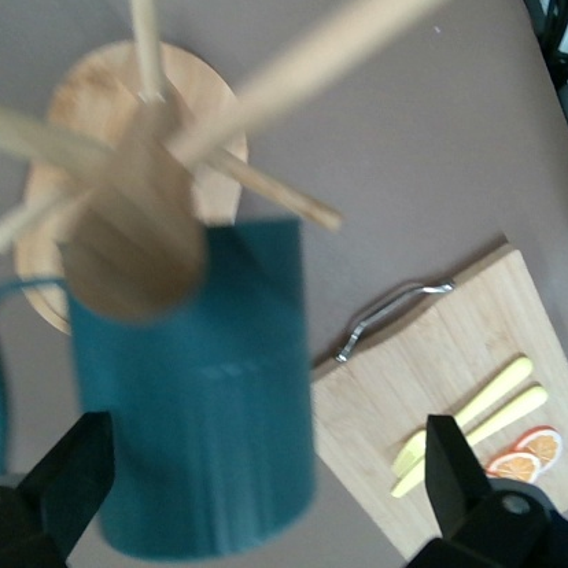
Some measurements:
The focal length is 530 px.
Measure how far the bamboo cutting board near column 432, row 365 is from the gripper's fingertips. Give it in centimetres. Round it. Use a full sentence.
Right now, the bamboo cutting board near column 432, row 365 is 33 centimetres from the gripper tips.
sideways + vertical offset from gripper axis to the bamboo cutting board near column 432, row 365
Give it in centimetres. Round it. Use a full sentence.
To line the gripper up with the bamboo cutting board near column 432, row 365 in its own frame, it should move 12 centimetres to the right and 7 centimetres down.
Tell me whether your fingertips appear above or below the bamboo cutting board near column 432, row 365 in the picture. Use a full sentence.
In the picture, the fingertips are below the bamboo cutting board near column 432, row 365.
